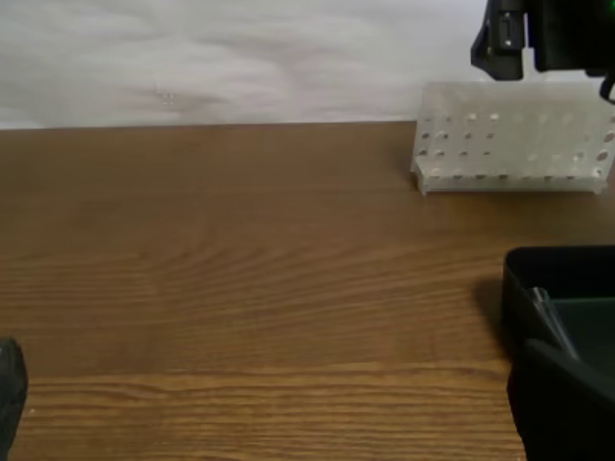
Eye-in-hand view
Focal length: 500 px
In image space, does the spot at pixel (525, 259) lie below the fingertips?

No.

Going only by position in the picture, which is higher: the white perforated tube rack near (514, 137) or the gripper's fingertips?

In the picture, the white perforated tube rack near (514, 137) appears higher than the gripper's fingertips.

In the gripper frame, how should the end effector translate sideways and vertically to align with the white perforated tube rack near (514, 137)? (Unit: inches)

Go 8.7 inches right and 3.5 inches down.

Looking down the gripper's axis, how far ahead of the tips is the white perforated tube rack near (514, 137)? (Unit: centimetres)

36.8 centimetres from the fingertips.

